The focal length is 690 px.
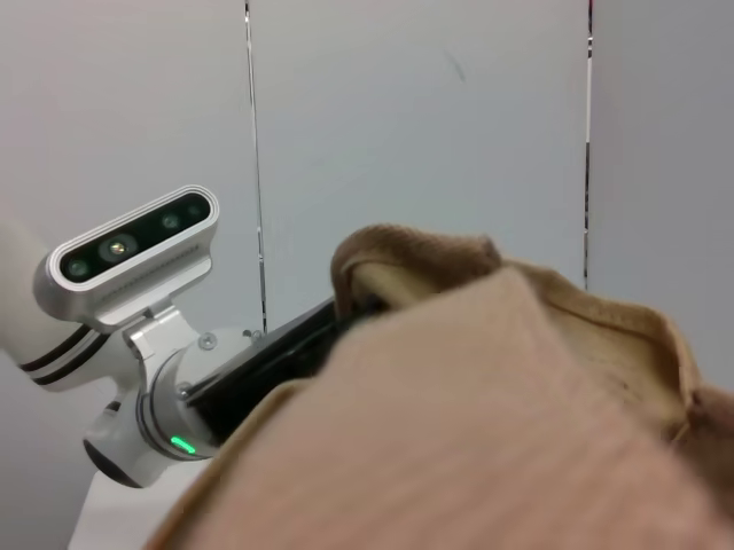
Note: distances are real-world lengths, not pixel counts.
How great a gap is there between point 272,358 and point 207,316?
54.6 centimetres

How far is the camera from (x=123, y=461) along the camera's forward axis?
1.247 ft

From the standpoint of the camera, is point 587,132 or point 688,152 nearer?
point 688,152

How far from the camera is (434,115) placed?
0.790 metres

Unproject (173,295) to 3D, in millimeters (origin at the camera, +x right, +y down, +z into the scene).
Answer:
(-93, 8, 321)

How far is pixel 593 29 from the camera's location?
808 millimetres

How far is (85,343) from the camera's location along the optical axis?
363 millimetres

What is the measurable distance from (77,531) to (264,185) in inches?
15.08

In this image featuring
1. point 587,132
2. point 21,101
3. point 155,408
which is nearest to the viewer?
point 155,408

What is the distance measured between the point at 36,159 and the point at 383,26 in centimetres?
38.7

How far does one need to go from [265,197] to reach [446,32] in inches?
10.75

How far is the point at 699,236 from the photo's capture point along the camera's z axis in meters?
0.696

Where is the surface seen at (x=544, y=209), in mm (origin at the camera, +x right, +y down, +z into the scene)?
(204, -82, 838)

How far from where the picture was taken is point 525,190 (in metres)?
0.830

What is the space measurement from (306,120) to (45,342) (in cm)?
45.8

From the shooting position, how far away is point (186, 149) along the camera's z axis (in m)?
0.737

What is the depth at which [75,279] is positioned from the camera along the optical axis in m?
0.278

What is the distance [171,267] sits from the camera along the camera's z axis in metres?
0.313

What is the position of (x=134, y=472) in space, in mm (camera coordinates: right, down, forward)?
(-131, 107, 381)

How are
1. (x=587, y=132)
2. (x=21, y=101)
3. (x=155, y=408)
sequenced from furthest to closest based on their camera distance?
(x=587, y=132), (x=21, y=101), (x=155, y=408)

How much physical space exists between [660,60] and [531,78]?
0.142 m

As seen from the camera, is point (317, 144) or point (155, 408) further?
point (317, 144)
